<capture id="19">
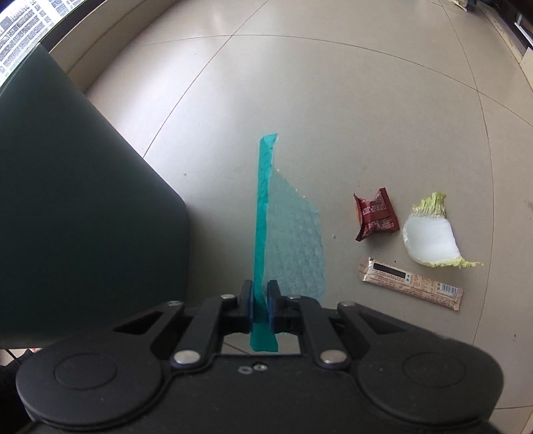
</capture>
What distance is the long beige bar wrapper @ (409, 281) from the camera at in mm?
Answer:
253 mm
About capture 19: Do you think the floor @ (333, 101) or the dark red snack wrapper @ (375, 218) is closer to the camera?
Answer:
the dark red snack wrapper
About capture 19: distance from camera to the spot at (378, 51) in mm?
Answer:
391 mm
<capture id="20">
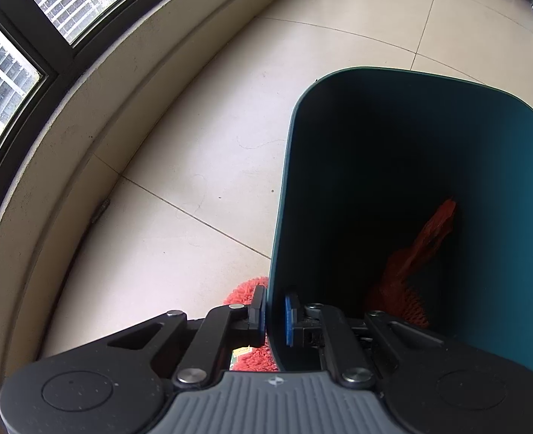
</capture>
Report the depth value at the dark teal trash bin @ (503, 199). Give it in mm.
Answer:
197 mm
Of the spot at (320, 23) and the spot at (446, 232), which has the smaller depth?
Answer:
the spot at (446, 232)
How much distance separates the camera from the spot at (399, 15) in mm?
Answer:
591 mm
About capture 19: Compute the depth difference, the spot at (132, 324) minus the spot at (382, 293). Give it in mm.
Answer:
-187 mm
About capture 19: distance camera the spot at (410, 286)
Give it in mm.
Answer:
251 mm
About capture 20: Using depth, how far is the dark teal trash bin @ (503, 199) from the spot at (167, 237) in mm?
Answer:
501 mm
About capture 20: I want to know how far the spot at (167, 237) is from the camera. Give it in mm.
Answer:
484 mm
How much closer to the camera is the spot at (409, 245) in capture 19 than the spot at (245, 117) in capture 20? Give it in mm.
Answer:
285 mm
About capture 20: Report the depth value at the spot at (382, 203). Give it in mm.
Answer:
333 mm
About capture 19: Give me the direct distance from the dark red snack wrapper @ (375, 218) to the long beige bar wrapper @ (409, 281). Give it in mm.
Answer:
90 mm
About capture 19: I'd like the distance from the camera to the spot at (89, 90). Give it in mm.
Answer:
562 mm
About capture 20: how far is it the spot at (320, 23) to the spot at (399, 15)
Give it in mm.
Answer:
252 mm
